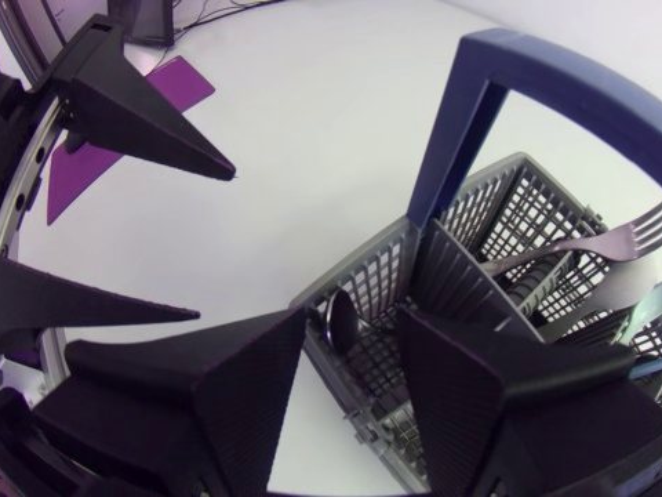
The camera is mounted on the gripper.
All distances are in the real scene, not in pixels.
Query: Distance, the spot at x=577, y=152 to the spot at x=337, y=207?
Result: 30.4 centimeters
Query: How far is the spot at x=541, y=413 from me, looking through this camera?
Result: 4.3 centimeters
Query: Looking at this photo, what's the depth of the spot at x=375, y=24?
Result: 46.5 centimeters
Query: Which of the two, the spot at x=148, y=44 or the spot at x=577, y=152, is further from the camera?
Result: The spot at x=148, y=44
Query: I need to know: is the spot at x=287, y=80 over 30 centimeters from the camera?
Result: Yes
Query: Is the distance from the camera to the spot at x=453, y=309 greater than the distance to the spot at x=337, y=207?
Result: No
Query: How far is the spot at x=375, y=24 from the spot at x=287, y=80?
Result: 23.6 centimeters
